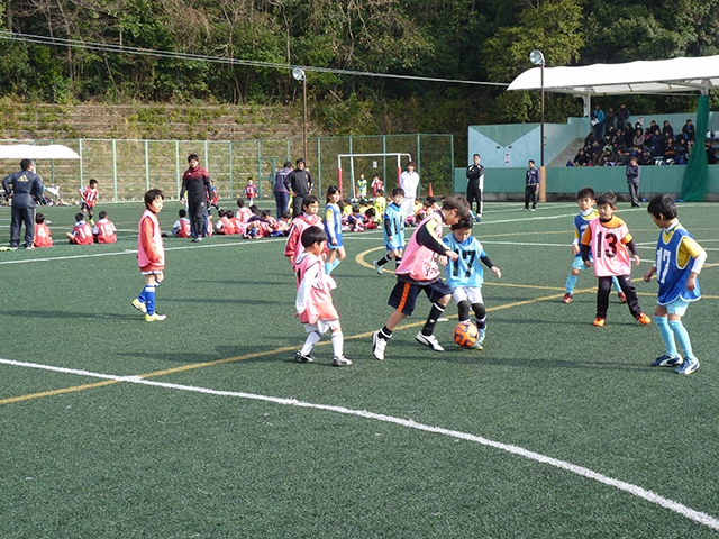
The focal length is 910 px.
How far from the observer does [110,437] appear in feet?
20.0

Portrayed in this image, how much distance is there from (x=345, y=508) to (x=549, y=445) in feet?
5.30

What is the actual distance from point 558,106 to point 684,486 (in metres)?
48.0

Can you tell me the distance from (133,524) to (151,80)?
5240cm

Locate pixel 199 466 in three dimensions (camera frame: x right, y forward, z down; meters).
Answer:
(-0.96, 5.46, 1.18)

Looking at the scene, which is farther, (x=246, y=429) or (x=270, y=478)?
(x=246, y=429)

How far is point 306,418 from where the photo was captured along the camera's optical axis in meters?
6.49

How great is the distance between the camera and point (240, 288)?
13.7 metres

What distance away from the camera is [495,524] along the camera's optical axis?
4516mm

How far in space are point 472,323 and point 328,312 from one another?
162cm

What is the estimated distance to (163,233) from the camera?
23812 mm

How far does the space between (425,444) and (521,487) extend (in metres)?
0.96

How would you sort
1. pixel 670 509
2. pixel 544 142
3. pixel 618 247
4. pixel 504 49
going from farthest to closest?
pixel 504 49 > pixel 544 142 > pixel 618 247 > pixel 670 509

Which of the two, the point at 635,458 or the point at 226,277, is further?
the point at 226,277

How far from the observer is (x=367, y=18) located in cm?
5888

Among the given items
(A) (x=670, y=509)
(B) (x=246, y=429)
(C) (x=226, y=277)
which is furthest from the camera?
(C) (x=226, y=277)

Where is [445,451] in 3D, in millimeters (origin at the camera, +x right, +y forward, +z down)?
(534, 5672, 1135)

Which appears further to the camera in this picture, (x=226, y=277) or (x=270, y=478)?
(x=226, y=277)

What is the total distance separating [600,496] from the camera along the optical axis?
16.0 feet

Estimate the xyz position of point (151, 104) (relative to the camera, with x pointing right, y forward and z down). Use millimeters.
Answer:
(-11825, 51750, -9339)

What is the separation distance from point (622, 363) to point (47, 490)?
16.8 feet

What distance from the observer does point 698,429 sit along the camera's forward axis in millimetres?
6023

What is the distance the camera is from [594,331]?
9641 millimetres
